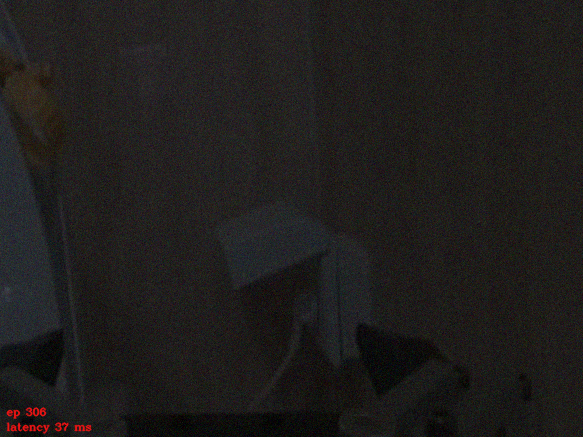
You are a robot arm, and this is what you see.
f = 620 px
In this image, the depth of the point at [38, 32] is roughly 67.4cm.
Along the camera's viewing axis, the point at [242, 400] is 73.4cm out.
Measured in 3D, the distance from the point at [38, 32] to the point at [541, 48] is 52.7cm.
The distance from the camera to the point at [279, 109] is 73.7cm.
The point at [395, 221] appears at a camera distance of 64.7cm.
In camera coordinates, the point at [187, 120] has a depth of 71.4cm.
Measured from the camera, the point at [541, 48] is 41.9cm away.
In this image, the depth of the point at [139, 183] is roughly 70.4cm.
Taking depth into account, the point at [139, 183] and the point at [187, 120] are 7.9cm apart.
